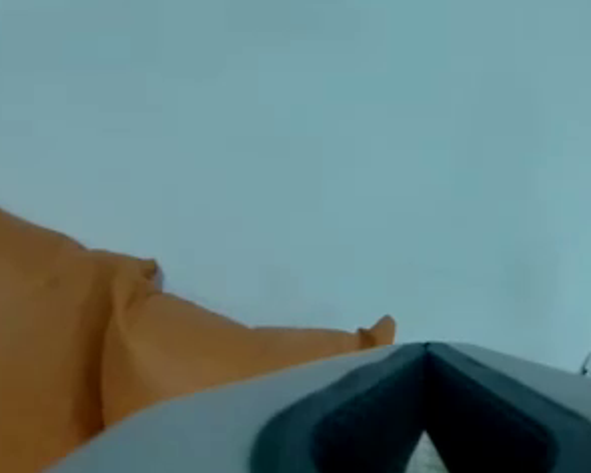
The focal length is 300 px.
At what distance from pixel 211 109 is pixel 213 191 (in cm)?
11.1

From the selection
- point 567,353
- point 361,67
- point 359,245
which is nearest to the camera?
point 361,67

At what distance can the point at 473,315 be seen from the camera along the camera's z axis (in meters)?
0.57

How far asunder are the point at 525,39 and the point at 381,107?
1.181 feet

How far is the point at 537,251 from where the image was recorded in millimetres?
553

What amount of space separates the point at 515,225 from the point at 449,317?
0.809ft

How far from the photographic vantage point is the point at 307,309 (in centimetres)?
51.6

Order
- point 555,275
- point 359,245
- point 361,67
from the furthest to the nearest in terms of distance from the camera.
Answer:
point 555,275, point 359,245, point 361,67

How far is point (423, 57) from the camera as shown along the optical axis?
0.41 meters

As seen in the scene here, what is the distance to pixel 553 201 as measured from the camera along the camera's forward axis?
1.708ft

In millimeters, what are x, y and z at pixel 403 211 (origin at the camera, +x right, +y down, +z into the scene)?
(176, -40, 483)

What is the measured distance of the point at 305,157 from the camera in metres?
0.44

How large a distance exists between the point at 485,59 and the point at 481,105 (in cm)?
8.9

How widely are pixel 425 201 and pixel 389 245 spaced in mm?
99

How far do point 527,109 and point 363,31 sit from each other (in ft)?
1.23

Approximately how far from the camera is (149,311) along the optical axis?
0.35m

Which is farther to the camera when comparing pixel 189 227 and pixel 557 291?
pixel 557 291

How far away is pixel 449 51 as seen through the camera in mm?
404

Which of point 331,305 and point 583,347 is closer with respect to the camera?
point 331,305

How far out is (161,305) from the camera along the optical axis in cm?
36.1

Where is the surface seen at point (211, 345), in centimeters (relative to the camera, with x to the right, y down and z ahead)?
(-9.3, 11.6, 34.0)

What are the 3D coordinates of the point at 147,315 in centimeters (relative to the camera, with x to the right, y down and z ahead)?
(-16.5, 8.6, 34.7)

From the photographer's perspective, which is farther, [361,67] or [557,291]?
[557,291]
